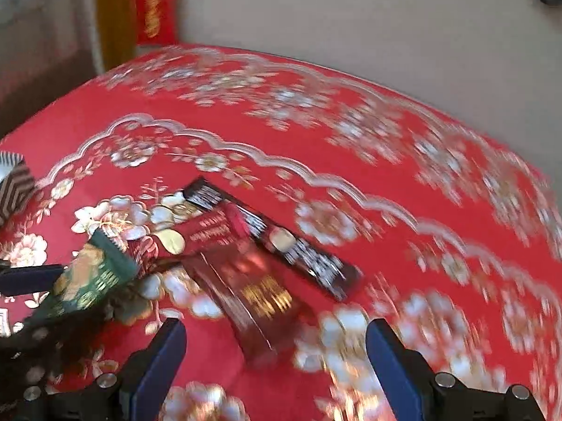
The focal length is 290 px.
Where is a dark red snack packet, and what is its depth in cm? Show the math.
Location: (267, 315)
Opposite edges: (224, 312), (278, 276)
Size in the image = √((278 - 224)² + (312 - 276)²) = 65 px
True size ≈ 3.6 cm
Depth = focal length · true size / size in the image = 290 · 3.6 / 65 = 16.1 cm
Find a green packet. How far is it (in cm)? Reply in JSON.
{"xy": [101, 267], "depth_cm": 15.5}
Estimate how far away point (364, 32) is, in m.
0.37
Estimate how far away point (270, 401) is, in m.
0.14
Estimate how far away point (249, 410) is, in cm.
13.8
